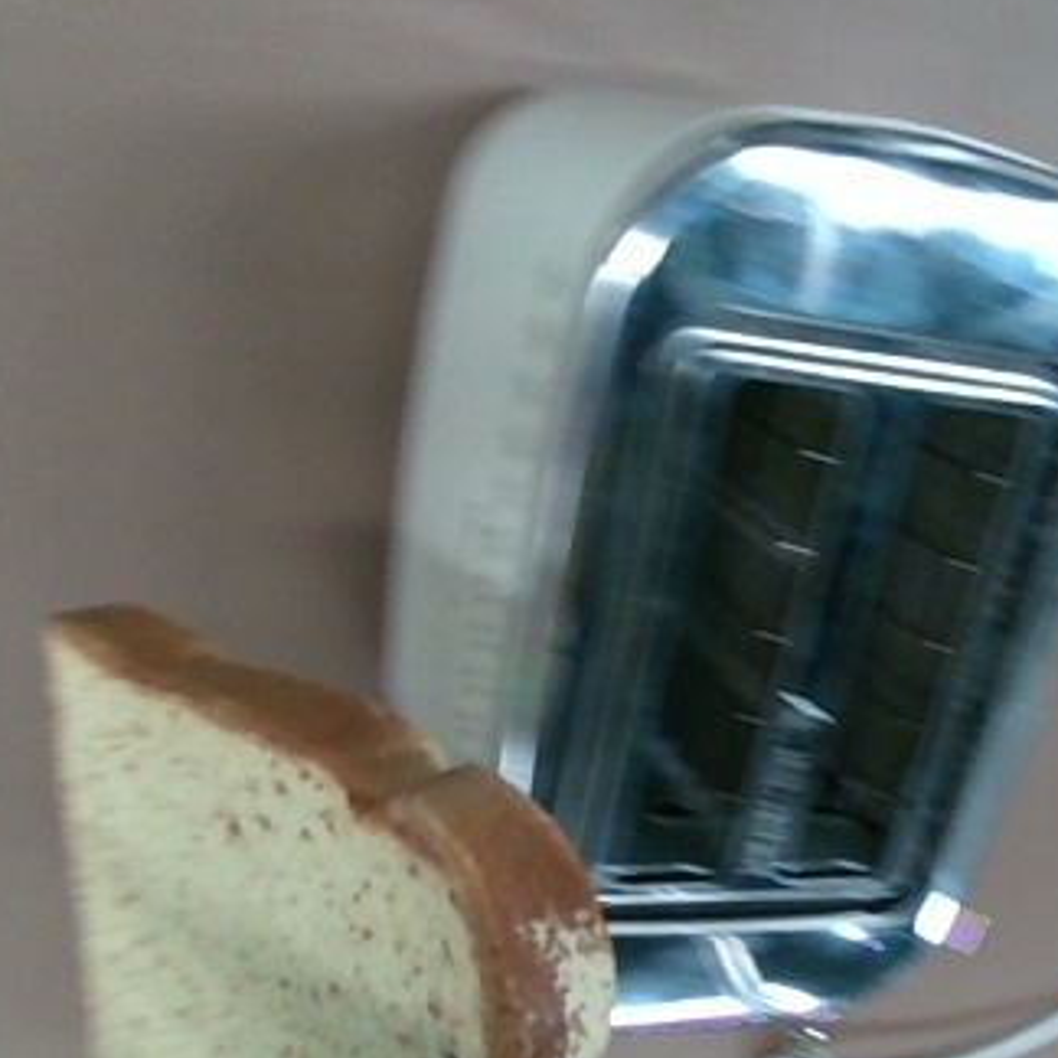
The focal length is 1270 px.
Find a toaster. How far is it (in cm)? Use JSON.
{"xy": [775, 377], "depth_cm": 28.7}
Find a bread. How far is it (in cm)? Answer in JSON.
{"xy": [328, 909], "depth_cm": 17.0}
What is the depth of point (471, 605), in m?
0.351
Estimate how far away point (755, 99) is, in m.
0.439
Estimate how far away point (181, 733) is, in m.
0.192
